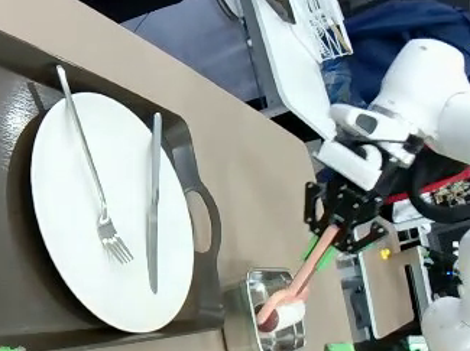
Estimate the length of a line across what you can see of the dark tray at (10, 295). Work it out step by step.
True size ≈ 28.0 cm
Opposite edges: (65, 61), (93, 346)
Size in the image = sqrt((93 - 65)^2 + (346 - 61)^2) = 286 px
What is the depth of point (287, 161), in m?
1.135
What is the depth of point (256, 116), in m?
1.047
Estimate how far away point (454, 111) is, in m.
0.607
